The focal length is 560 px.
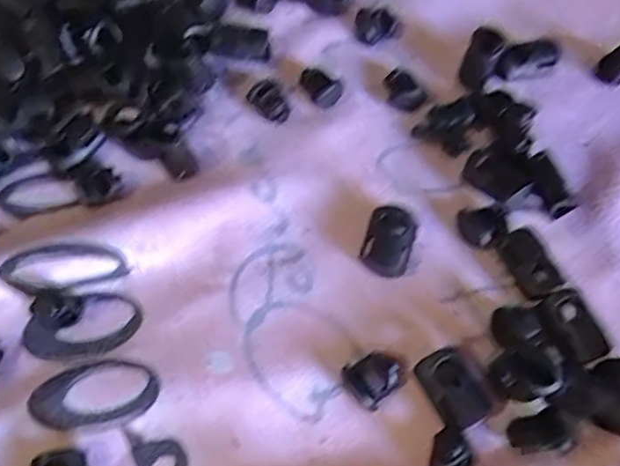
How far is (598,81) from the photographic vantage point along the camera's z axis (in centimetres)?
19.4

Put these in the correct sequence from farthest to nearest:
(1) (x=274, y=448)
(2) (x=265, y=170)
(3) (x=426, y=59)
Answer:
(3) (x=426, y=59), (2) (x=265, y=170), (1) (x=274, y=448)

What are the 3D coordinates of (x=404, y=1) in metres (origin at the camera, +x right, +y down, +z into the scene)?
(0.035, -0.086, 0.208)

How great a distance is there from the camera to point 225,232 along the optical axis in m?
0.17

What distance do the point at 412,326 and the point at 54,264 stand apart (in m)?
0.11

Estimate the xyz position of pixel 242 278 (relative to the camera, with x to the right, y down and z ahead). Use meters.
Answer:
(-0.020, 0.014, 0.167)

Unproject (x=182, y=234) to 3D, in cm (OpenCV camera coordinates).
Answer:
(-3.9, 0.0, 17.0)

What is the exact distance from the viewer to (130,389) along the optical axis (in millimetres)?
154

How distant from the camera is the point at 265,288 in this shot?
167mm

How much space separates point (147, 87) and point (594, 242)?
14.9cm

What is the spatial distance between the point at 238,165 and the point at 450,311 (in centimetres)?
7.9

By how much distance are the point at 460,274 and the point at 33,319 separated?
127 millimetres

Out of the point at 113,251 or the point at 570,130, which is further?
the point at 570,130

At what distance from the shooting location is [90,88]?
0.19m

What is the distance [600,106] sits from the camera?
0.19m

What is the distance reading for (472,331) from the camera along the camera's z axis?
162 millimetres

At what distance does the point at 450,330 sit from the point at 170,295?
0.269 feet

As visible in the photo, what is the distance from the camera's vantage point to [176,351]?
15.9 cm

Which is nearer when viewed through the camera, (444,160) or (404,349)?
(404,349)

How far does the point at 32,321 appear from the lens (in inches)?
6.48

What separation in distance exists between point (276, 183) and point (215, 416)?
7.1 centimetres

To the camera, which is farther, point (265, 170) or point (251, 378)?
point (265, 170)

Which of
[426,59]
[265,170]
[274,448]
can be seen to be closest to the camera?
[274,448]
